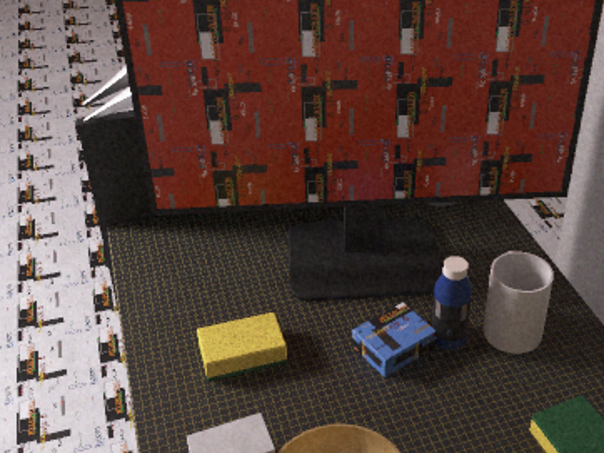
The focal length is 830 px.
The mug at (x=514, y=308) is less than 50 centimetres from camera, true? (yes/no) -> No.
Between the spot at (x=191, y=127) and the mug at (x=514, y=308), what's the distance in centimeters? -> 47
How far apart, point to point, are the spot at (x=456, y=348) and the bottle at (x=453, y=305) in centimeters? -> 8
Out of the bottle at (x=453, y=305) and the spot at (x=64, y=218), which one is the farther away? -> spot at (x=64, y=218)
What's the distance from my viewpoint to the spot at (x=471, y=398) in centimeters? -> 100
Give the 3D distance separating the spot at (x=249, y=171) and the monitor at (x=357, y=91). (in centimeters) -> 18
If you measured straight from the spot at (x=224, y=77) to the spot at (x=64, y=218) with a ruler, what would you get in centimeters? -> 169
Give me the depth of the monitor at (x=357, y=91). (in centimeters) -> 104
